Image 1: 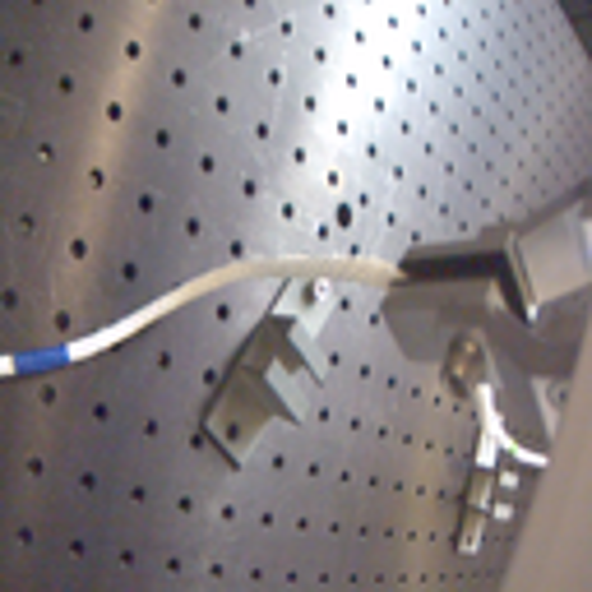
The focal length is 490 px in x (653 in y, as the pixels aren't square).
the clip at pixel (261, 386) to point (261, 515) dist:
5.9 centimeters.
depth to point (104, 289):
20.0 centimeters.
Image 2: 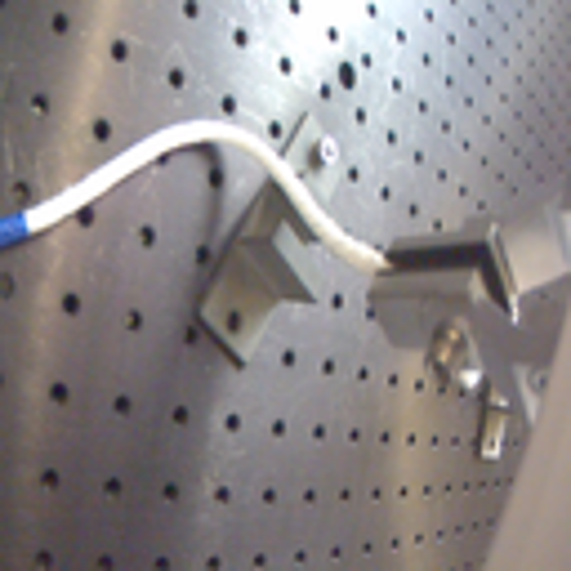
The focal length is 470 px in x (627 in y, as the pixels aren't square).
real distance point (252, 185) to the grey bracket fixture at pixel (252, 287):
3.3 centimeters.
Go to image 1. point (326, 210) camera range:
27.1 centimeters.
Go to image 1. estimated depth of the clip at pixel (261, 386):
23.0 centimeters.
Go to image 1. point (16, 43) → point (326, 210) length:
17.3 centimeters.
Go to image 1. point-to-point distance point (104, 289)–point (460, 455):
27.3 centimeters.
